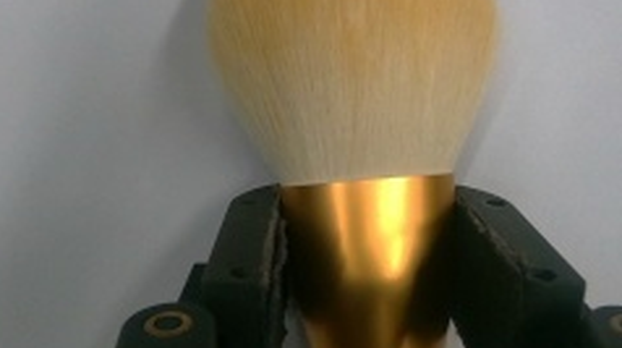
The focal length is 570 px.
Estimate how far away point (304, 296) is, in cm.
8.6
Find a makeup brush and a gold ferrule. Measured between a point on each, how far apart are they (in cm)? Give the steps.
Makeup brush: pixel (351, 17), depth ≈ 7.0 cm
Gold ferrule: pixel (367, 226), depth ≈ 7.9 cm
Offset in the image plane ≈ 2.6 cm
Depth offset = 7.9 - 7.0 = 0.9 cm
Total distance = sqrt(offset in the image plane^2 + depth offset^2) = sqrt(2.6^2 + 0.9^2) = 2.8 cm
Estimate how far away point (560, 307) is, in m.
0.07
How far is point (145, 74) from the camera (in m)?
0.11
